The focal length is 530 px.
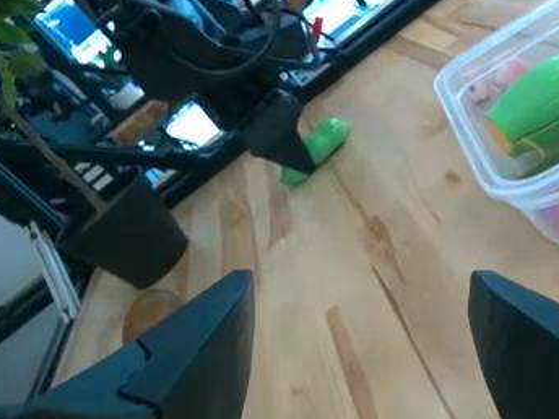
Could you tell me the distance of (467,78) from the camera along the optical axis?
13.36 inches

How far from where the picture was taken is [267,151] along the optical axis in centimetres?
47.4

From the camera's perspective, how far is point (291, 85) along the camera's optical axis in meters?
0.716

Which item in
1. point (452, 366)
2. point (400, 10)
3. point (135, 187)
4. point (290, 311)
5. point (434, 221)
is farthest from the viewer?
point (400, 10)

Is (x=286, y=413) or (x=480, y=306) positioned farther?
(x=286, y=413)

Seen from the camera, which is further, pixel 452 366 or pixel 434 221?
pixel 434 221

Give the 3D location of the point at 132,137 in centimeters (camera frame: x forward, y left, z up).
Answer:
(172.8, 46.2, 23.0)

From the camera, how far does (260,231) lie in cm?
52.1

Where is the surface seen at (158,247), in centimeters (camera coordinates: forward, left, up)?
(58.8, 12.9, -4.1)

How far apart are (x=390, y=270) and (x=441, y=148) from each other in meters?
0.124

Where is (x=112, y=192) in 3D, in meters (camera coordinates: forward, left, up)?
(0.640, 0.193, 0.020)

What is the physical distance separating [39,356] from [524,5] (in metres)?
0.674

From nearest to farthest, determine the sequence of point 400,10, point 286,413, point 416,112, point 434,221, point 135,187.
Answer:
point 286,413, point 434,221, point 416,112, point 135,187, point 400,10

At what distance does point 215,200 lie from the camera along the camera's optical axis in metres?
0.671

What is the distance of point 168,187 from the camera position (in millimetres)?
757

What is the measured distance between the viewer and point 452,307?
291mm

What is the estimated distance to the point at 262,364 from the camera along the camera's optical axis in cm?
36.7

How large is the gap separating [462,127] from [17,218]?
63.6 centimetres

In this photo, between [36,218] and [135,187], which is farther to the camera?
[36,218]

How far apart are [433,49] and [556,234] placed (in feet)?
1.251

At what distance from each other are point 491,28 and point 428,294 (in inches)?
13.23

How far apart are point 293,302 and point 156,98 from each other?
0.598 ft

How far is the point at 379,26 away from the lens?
696 mm
